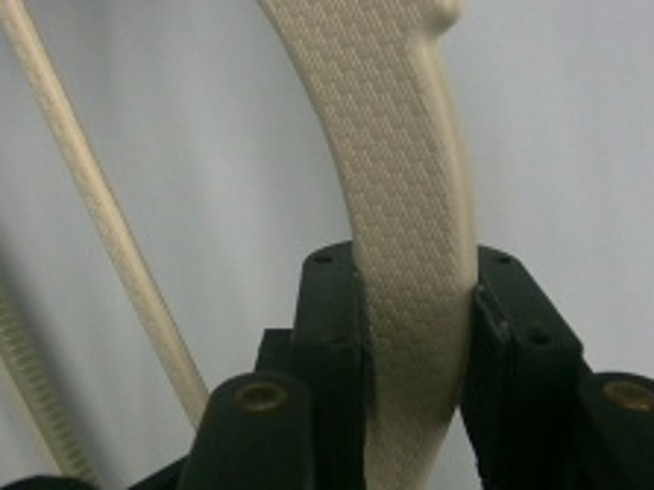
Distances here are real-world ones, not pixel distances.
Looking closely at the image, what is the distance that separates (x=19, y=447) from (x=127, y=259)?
0.05 metres

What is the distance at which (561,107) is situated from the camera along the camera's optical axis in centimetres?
20.9

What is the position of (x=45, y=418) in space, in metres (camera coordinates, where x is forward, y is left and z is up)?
(0.157, 0.069, -0.042)

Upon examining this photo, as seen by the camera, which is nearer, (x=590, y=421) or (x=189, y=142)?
(x=590, y=421)

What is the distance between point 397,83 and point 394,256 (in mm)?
23

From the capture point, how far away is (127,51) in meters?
0.18

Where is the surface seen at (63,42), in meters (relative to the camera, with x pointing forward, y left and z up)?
(0.172, 0.070, 0.054)

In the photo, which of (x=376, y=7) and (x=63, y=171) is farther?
(x=63, y=171)

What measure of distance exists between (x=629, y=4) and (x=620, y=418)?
0.20 meters

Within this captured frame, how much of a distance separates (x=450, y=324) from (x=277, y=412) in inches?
1.23

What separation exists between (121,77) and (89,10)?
2.0 centimetres

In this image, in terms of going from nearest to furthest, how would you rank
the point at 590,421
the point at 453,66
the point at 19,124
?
the point at 590,421
the point at 19,124
the point at 453,66

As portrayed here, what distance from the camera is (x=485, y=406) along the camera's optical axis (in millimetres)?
82

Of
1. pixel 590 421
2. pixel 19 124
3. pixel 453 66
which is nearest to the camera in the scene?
pixel 590 421

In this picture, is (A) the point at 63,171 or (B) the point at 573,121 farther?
(B) the point at 573,121

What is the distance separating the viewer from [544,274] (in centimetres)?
19.8

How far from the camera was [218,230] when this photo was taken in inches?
6.89

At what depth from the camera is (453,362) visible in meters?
0.09

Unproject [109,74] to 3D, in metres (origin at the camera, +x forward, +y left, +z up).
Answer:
(0.174, 0.058, 0.046)

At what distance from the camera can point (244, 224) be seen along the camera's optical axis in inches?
6.97

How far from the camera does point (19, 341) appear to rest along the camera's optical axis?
159 mm

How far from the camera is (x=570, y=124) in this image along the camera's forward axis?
0.21m

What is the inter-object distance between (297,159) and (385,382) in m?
0.10
